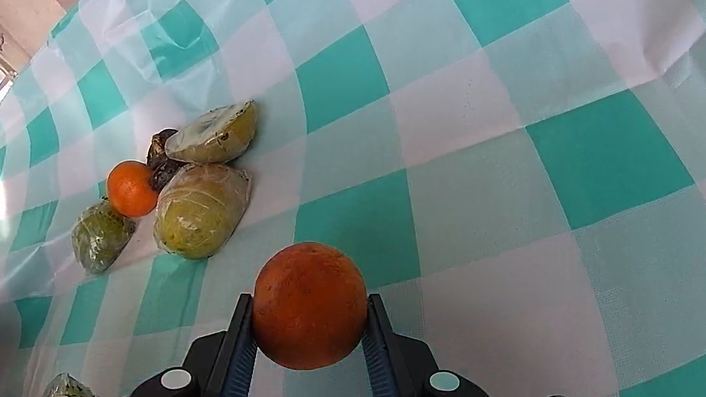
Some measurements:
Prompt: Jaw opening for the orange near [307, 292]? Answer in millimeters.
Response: 32 millimeters

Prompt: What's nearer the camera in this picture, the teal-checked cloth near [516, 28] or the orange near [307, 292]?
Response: The orange

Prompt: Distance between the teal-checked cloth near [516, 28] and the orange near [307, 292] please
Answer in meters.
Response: 0.167 meters

